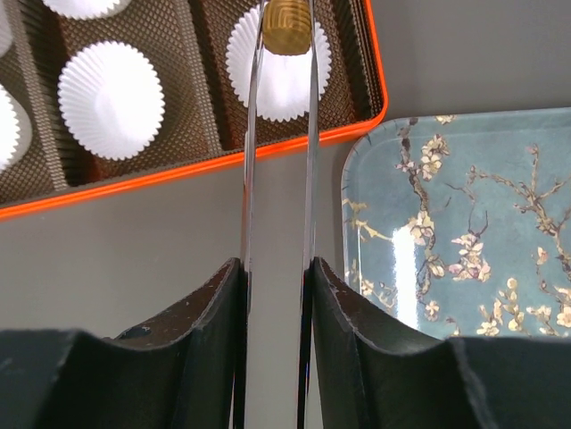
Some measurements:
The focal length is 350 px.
(1) What is the distance between the camera and the chocolate, in metres?
Solution: Roughly 0.156 meters.
(2) Determine whether the fluted cups is wider than 0.1 meters.
Solution: No.
(3) What's the spatial distance between the chocolate @ (285,16) and the orange box @ (179,171), in metres?
Solution: Roughly 0.107 meters.
(4) Report the point-to-point distance between the blossom tray @ (486,171) and the fluted cups @ (111,88). (in metres)
Solution: Roughly 0.268 meters.
(5) From the camera, how far is the orange box, in metres?
Solution: Roughly 0.213 meters.
